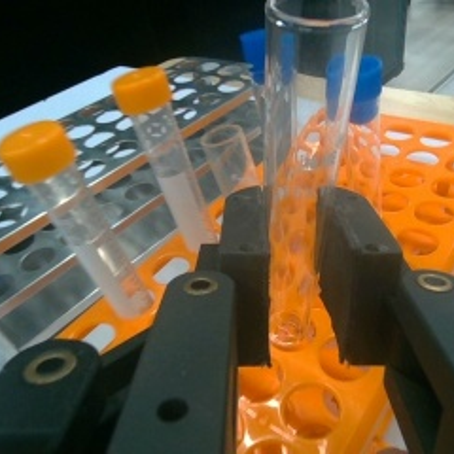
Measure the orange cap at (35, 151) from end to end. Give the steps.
Physical span: about 2.0 cm
Edges: (5, 167), (66, 136)
Apparent span = sqrt((66 - 5)^2 + (167 - 136)^2) = 68 px
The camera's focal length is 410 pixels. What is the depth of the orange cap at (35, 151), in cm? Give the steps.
Depth = focal length * physical span / apparent span = 410 * 2.0 / 68 = 12.1 cm
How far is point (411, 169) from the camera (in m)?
0.225
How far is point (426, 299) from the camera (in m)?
0.069
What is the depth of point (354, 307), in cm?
7.9
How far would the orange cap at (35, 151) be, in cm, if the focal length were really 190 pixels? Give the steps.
Depth = focal length * physical span / apparent span = 190 * 2.0 / 68 = 5.6 cm
